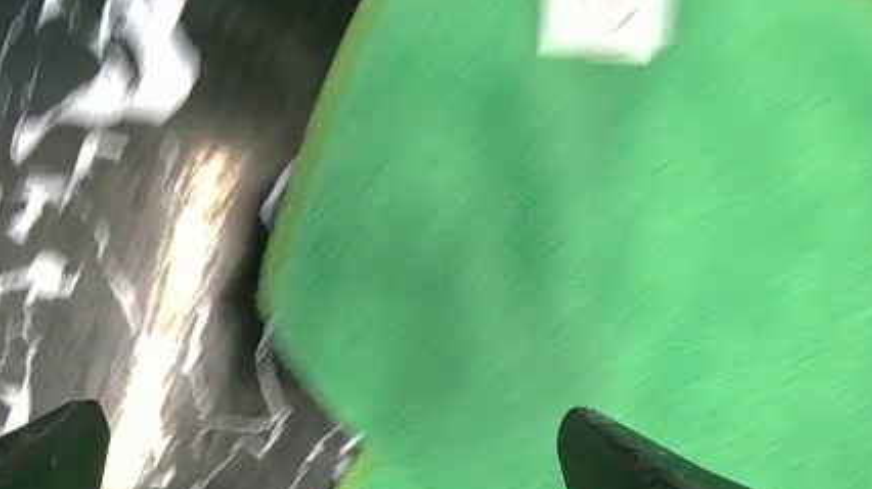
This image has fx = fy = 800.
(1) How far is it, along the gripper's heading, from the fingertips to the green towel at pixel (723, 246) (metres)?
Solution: 0.058
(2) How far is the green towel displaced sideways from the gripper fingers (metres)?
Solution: 0.094 to the right
